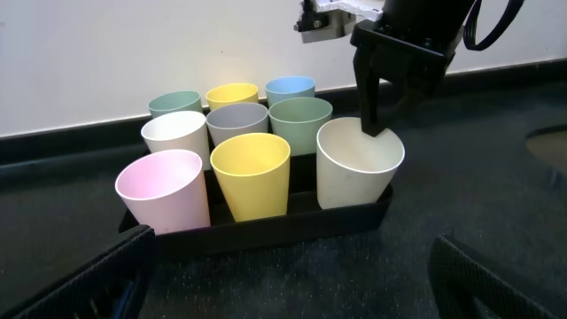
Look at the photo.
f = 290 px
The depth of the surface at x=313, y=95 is 42.9 cm.
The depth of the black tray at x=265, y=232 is 27.6 cm.
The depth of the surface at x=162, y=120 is 37.8 cm.
